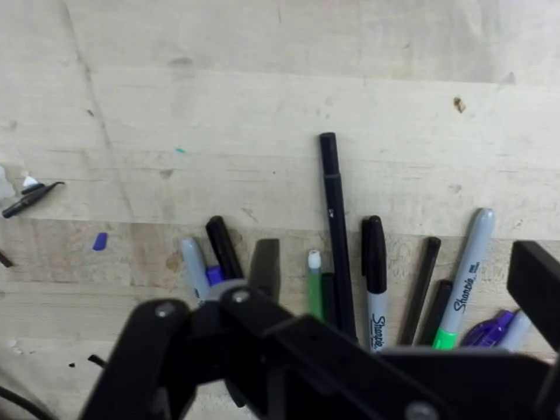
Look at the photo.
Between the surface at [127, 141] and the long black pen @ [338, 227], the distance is 5.2 in.
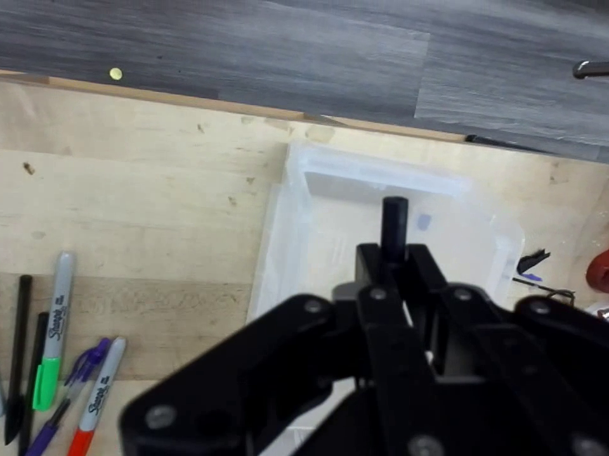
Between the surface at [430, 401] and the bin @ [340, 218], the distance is 12.1 in.
